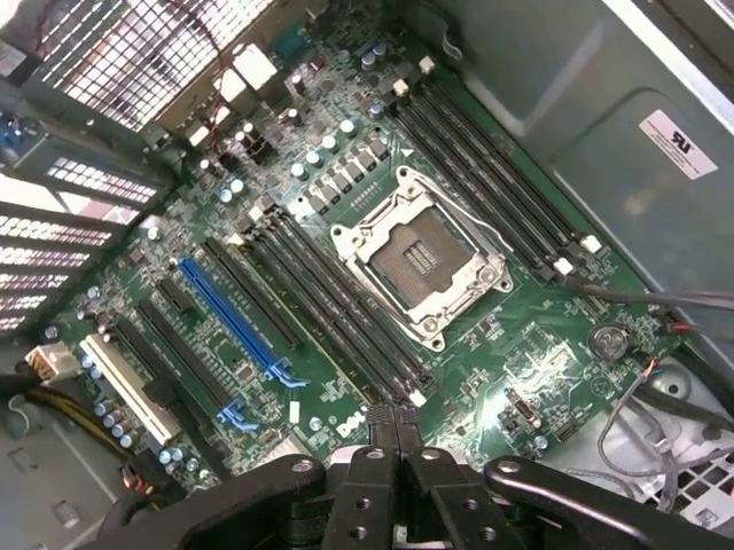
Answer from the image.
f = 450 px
(1) what depth is the surface at (553, 512) at
1: 3.5 inches
2: 5.1 inches
Solution: 1
(2) Let me know the depth of the empty processor socket at (419, 267).
1: 11.2 inches
2: 18.8 inches
Solution: 1
(3) Tell me how much more distant the surface at (360, 266) is than the surface at (545, 54).
1: 3.5 inches
2: 1.8 inches
Solution: 1
(4) Tell me how far into the scene the surface at (404, 224) sits, measured from the camera.
1: 6.0 inches
2: 11.1 inches
3: 20.8 inches
4: 38.7 inches
Solution: 2
(5) The surface at (694, 79) vs the surface at (49, 28), which is nearer the lens?
1: the surface at (694, 79)
2: the surface at (49, 28)
Solution: 1
(6) Using depth, how far is the empty processor socket at (419, 267) from the surface at (545, 54)?
1: 5.3 inches
2: 3.6 inches
3: 7.8 inches
Solution: 1
(7) Depth reading at the surface at (360, 316)?
1: 75.6 inches
2: 40.2 inches
3: 21.4 inches
4: 11.4 inches
Solution: 4
